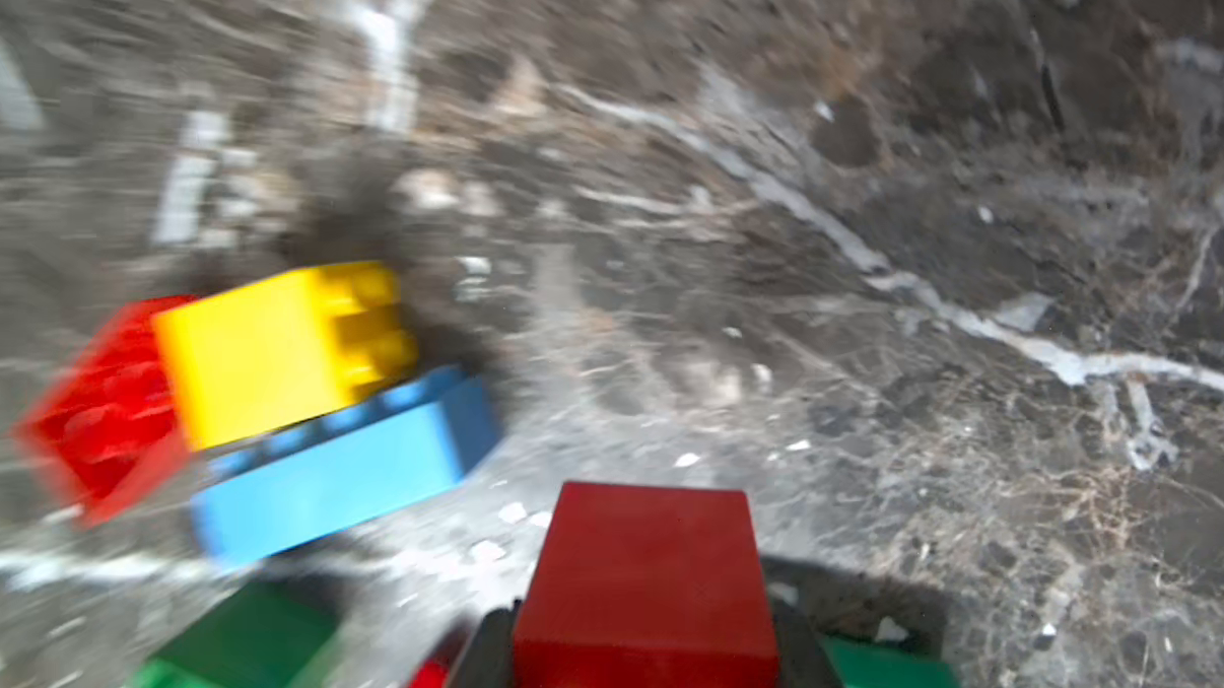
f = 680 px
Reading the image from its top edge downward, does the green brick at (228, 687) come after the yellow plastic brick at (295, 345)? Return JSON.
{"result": "yes"}
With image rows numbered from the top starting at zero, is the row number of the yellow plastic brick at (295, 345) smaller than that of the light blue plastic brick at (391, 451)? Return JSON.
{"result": "yes"}
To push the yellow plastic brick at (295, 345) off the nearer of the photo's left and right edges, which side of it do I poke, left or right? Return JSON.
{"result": "right"}
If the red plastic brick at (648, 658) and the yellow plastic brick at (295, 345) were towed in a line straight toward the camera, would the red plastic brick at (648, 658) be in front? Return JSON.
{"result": "yes"}
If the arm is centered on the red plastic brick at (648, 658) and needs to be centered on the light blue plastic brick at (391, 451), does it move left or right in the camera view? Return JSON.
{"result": "left"}
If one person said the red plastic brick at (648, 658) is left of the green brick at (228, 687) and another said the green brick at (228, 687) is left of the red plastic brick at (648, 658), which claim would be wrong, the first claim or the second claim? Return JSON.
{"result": "the first claim"}
